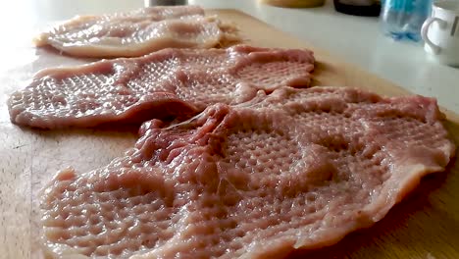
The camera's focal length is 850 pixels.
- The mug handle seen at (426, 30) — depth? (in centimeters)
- Along the camera's viewing axis, the mug handle seen at (426, 30) is 127.9 cm out.
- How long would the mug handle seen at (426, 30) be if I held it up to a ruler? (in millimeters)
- Along its longest axis, the mug handle seen at (426, 30) measures 55 mm.
